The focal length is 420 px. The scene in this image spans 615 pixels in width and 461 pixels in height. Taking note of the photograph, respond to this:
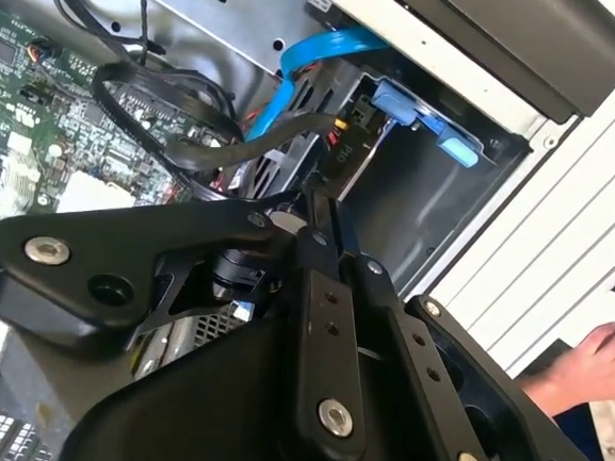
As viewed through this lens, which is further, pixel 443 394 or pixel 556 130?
pixel 556 130

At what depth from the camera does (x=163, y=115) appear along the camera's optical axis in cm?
28.1

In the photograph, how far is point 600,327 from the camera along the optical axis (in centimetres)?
56.5

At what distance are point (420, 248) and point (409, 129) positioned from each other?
9.5 cm

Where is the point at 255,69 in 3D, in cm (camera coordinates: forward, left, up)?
(28.4, 3.5, 10.9)

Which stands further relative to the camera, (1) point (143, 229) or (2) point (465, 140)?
(2) point (465, 140)

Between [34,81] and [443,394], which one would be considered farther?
[34,81]

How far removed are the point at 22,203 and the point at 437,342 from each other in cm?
31.3

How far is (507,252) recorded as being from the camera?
1.233ft

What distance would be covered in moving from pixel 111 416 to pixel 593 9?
6.99 inches

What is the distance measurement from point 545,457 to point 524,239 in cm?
32.6

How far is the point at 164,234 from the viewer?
91 mm

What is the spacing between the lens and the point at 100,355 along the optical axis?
0.226 ft

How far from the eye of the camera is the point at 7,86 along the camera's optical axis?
268mm

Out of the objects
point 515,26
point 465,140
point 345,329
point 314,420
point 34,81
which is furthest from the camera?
point 34,81

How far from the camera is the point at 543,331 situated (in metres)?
0.423

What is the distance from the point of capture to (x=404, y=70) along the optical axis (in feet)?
0.499

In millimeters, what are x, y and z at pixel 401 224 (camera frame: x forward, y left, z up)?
(221, -49, 3)

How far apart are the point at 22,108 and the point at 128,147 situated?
0.227ft

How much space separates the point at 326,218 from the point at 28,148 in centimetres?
24.9

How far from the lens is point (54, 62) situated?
0.263m

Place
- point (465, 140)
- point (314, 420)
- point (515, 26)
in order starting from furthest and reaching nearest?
point (465, 140) → point (515, 26) → point (314, 420)

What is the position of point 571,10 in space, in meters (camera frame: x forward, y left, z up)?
(0.137, -0.086, 0.072)
